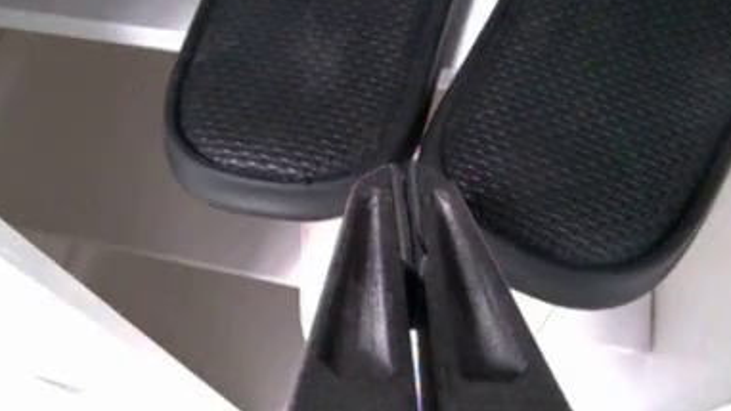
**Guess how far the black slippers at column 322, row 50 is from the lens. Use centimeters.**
20.4 centimeters

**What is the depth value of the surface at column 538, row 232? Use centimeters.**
17.3 centimeters

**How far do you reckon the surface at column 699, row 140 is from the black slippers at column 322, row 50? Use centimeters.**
11.5 centimeters

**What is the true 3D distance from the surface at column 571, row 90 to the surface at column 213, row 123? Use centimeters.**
10.9 centimeters

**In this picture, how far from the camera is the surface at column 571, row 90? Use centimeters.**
18.9 centimeters

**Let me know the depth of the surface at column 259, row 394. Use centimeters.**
61.8 centimeters

